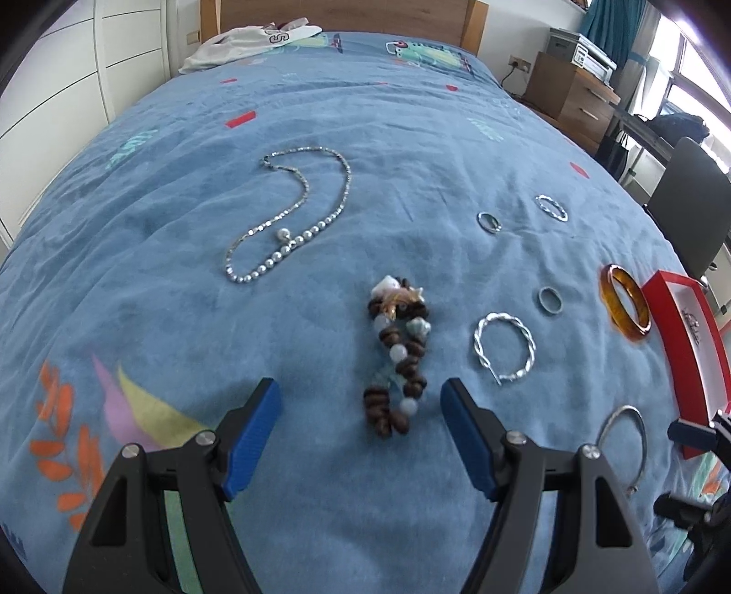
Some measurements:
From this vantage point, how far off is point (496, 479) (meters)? roughly 0.061 meters
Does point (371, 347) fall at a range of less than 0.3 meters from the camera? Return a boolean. true
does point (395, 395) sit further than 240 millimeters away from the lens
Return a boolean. false
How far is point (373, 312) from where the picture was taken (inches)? roughly 5.4 inches
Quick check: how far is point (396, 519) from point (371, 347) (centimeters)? roughly 8.1 centimeters
